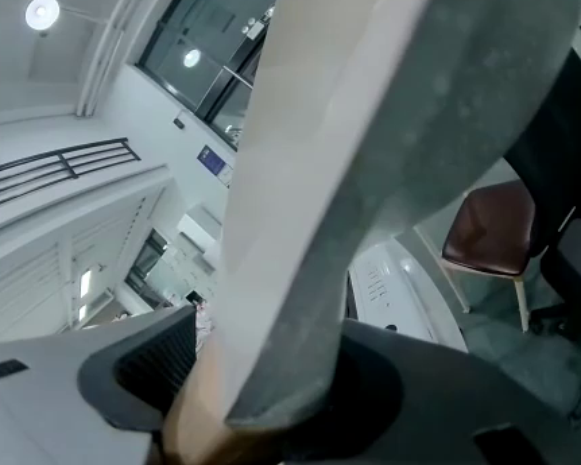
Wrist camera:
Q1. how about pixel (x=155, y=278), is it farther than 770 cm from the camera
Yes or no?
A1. no

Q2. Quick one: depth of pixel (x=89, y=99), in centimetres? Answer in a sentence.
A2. Looking through the camera, pixel (x=89, y=99) is about 208.6 cm away.

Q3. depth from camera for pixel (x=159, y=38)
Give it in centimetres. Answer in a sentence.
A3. The depth of pixel (x=159, y=38) is 204.2 cm.

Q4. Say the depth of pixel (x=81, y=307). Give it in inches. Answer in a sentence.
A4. Along the camera's viewing axis, pixel (x=81, y=307) is 130.0 in out.

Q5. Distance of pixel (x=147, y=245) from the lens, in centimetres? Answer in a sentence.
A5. From the lens, pixel (x=147, y=245) is about 422.4 cm away.

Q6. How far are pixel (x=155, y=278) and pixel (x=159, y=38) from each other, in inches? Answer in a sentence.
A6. The actual distance between pixel (x=155, y=278) and pixel (x=159, y=38) is close to 208.4 in.

